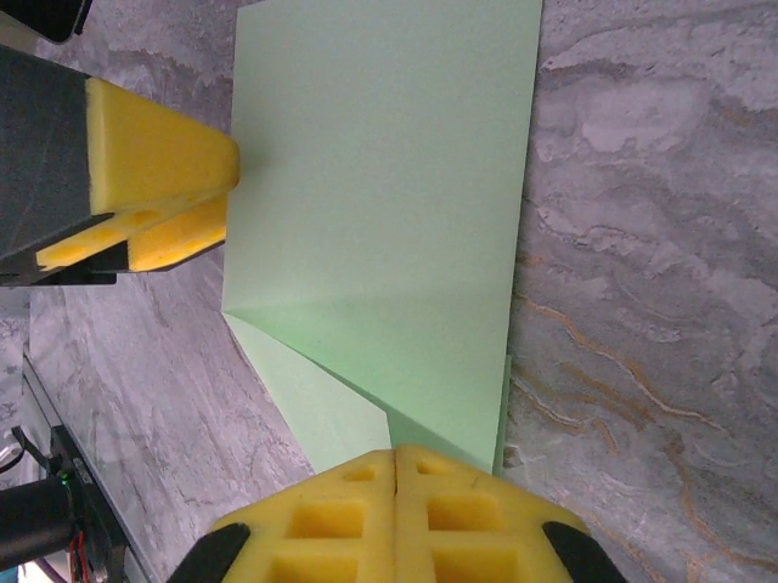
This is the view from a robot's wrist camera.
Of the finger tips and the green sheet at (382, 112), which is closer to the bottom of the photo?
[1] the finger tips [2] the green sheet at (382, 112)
1

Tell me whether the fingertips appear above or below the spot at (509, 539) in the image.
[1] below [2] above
2

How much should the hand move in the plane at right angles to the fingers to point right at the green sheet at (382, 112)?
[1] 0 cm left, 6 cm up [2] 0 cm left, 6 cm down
1

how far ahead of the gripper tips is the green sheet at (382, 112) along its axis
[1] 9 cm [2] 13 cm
1

